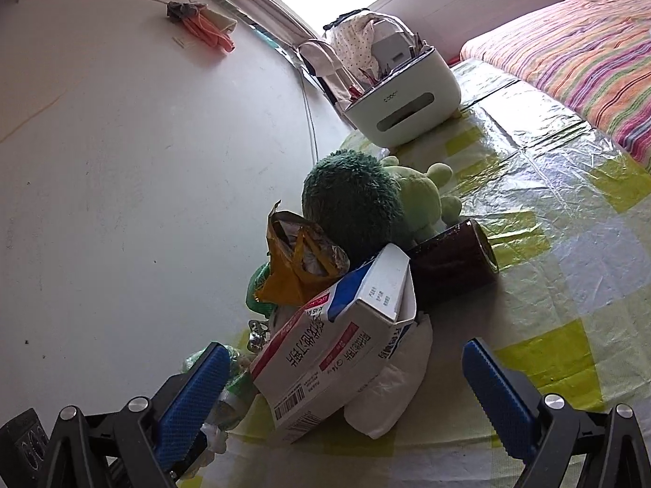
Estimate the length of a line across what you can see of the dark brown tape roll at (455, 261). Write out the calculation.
True size ≈ 4.0 cm
Opposite edges: (437, 234), (462, 294)
Size in the image = sqrt((462 - 437)^2 + (294 - 234)^2) = 65 px
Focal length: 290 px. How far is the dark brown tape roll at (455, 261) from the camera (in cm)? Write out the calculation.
Depth = focal length * true size / size in the image = 290 * 4.0 / 65 = 17.8 cm
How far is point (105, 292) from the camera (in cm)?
45.6
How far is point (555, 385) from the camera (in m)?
0.10
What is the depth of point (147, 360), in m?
0.48
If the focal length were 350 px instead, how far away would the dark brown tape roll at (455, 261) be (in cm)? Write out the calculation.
Depth = focal length * true size / size in the image = 350 * 4.0 / 65 = 21.5 cm
